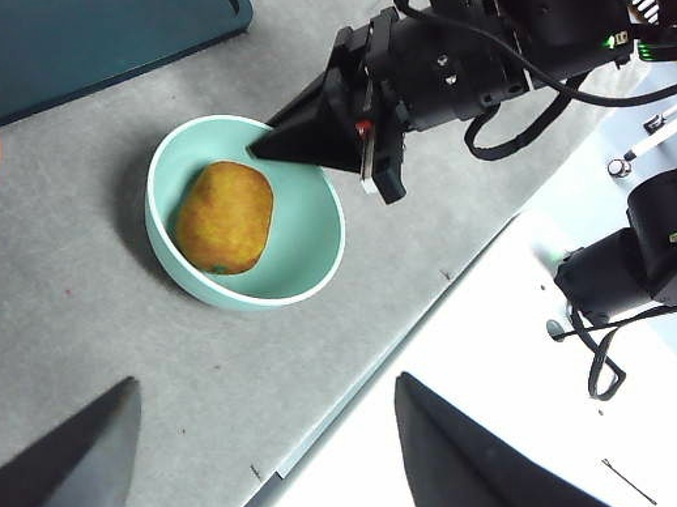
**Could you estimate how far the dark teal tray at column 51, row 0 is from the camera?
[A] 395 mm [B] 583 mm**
[A]

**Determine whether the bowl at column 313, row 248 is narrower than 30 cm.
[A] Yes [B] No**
[A]

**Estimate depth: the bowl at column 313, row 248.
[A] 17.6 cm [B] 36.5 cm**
[B]

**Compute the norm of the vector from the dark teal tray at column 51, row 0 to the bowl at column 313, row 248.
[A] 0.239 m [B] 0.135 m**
[A]

